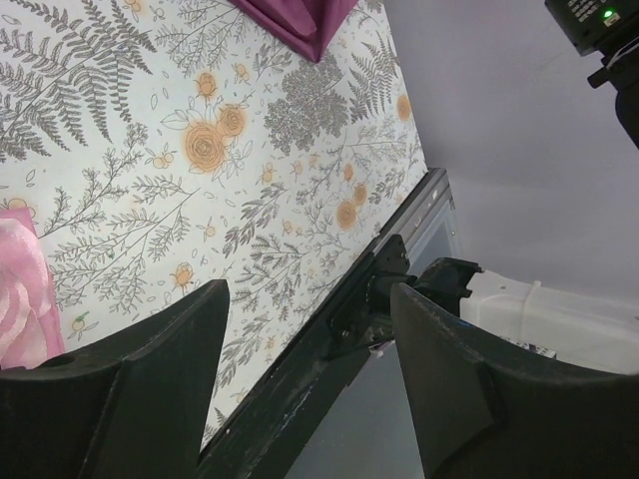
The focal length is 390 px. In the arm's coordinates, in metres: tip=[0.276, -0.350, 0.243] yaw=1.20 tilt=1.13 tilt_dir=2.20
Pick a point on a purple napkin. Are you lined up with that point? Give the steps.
Purple napkin: pixel (305, 24)
Spot straight below the gripper: (91, 264)
Error right in the image: about 0.197 m
Error up in the image: about 0.248 m
Image right, in the arm's axes = (cos(yaw), sin(yaw)) = (cos(1.20), sin(1.20)) = (0.362, 0.932)
Image up, in the arm's axes = (-sin(yaw), cos(yaw)) = (-0.932, 0.362)
Move = error right * image right + error up * image up = 0.197 * (0.362, 0.932) + 0.248 * (-0.932, 0.362) = (-0.160, 0.273) m
Target = tip + move = (0.276, -0.350) + (-0.160, 0.273) = (0.116, -0.077) m
Length of the move = sqrt((-0.160)^2 + 0.273^2) = 0.316 m
Lined up (within 0.02 m)? 0.316 >= 0.02, so no
